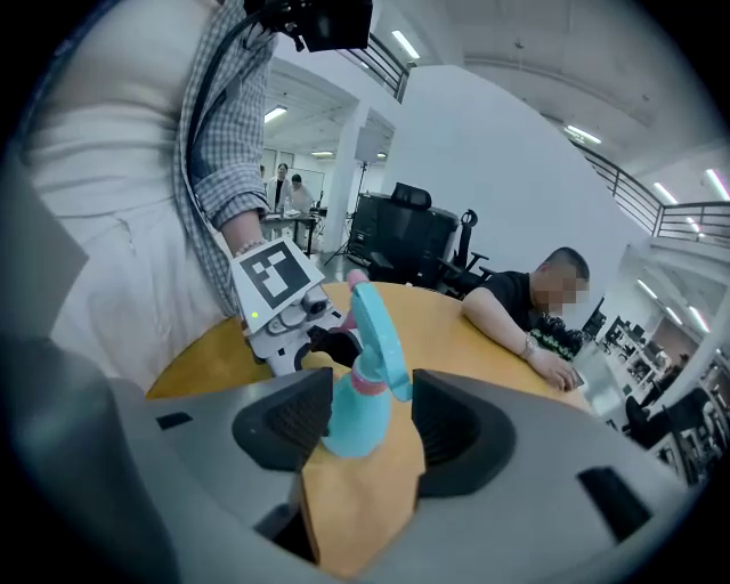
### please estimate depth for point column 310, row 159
3.99 meters

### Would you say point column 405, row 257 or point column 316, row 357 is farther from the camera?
Point column 405, row 257

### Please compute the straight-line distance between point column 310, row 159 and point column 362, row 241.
3.60 meters

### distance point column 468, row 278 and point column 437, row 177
1.48 meters

